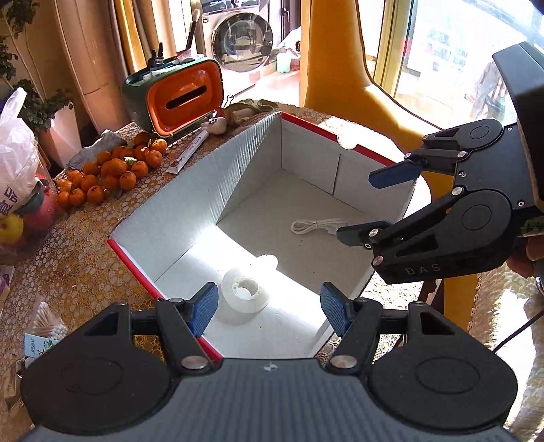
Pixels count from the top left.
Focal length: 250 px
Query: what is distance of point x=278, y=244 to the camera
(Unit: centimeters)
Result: 33.1
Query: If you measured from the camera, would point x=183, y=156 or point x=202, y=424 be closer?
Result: point x=202, y=424
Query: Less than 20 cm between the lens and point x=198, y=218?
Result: no
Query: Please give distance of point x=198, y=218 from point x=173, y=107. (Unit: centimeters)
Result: 28.1
